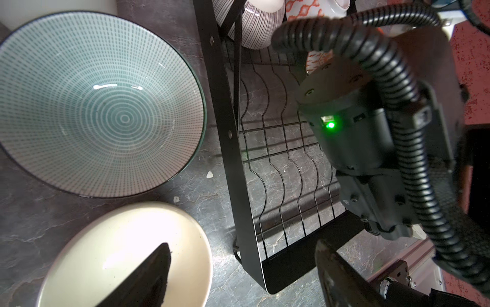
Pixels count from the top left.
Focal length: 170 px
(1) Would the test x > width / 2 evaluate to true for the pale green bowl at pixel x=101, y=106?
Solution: No.
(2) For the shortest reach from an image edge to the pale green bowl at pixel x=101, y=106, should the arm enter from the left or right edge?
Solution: Left.
